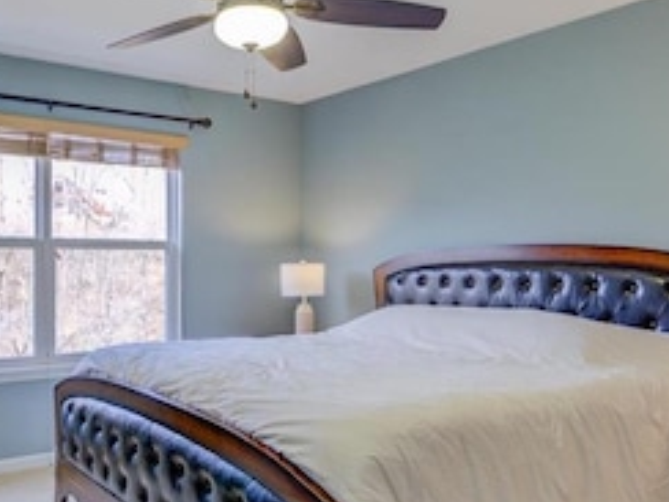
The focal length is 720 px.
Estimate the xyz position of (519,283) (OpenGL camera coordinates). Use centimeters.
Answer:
(93, -17, -393)

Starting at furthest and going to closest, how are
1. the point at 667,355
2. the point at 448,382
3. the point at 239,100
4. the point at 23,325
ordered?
the point at 239,100 → the point at 23,325 → the point at 667,355 → the point at 448,382

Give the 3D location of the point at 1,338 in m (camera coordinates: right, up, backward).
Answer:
(-2.01, -0.53, -4.09)

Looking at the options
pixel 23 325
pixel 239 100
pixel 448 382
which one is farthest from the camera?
pixel 239 100

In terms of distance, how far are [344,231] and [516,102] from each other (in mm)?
1572

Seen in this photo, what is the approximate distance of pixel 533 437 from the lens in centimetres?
223

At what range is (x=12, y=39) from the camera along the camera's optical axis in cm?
381

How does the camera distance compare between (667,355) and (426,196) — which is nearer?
(667,355)

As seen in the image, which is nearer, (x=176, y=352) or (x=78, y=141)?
(x=176, y=352)

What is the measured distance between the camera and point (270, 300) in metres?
5.36

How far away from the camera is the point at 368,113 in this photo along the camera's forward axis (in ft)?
16.5

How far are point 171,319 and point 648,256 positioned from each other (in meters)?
2.88

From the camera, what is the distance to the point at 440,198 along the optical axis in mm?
4522

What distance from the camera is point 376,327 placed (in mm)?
3932

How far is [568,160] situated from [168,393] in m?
2.45

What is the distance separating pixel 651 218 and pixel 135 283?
9.91ft

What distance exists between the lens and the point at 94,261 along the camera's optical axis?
4500 millimetres

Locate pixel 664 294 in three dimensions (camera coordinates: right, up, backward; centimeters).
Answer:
(142, -20, -339)

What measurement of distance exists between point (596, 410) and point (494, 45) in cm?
240

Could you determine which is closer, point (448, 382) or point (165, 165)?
point (448, 382)

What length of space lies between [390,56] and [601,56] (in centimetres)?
117

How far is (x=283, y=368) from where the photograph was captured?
9.12 ft

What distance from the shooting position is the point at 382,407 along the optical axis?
6.97ft
